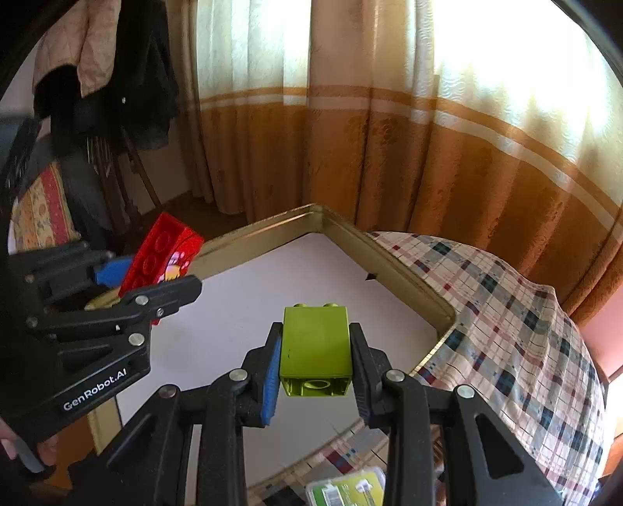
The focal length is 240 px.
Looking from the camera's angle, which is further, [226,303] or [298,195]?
[298,195]

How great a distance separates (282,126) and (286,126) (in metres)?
0.048

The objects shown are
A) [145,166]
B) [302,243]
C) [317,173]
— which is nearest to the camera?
[302,243]

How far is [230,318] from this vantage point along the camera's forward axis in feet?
0.681

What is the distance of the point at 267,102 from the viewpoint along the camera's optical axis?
0.715m

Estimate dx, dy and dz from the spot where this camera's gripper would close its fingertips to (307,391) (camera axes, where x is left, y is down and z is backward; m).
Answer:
(0.005, 0.023, 0.025)

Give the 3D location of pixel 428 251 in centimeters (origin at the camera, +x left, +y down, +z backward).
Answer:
(-15.0, -2.2, -28.8)

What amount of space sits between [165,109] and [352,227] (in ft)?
3.577

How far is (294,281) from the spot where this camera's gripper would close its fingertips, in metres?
0.116

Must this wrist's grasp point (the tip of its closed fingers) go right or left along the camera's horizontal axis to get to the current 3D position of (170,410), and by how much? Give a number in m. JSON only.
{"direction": "left", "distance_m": 0.045}

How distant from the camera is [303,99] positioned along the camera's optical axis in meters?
0.598

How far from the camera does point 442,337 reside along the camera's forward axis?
149 millimetres

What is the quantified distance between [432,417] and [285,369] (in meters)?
0.061

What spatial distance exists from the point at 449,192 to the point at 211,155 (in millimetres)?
1194

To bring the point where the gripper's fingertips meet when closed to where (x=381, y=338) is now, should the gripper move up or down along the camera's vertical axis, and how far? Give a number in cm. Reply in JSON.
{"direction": "down", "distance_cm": 2.4}

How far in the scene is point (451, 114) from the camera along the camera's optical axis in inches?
14.69

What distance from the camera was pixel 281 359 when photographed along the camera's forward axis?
9.7cm

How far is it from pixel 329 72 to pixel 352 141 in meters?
0.198

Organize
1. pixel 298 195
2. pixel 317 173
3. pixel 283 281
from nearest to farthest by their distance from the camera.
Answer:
pixel 283 281 < pixel 317 173 < pixel 298 195

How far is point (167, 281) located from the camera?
0.117 m

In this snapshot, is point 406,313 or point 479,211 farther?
point 479,211

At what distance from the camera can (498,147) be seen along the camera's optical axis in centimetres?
34.1

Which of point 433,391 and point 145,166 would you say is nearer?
point 433,391

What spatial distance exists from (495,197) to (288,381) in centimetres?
55.8

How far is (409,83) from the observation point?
404 millimetres

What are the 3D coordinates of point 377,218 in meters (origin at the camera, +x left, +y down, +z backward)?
(-0.197, -0.155, -0.714)

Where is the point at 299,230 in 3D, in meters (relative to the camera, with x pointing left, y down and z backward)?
(0.018, -0.044, -0.277)
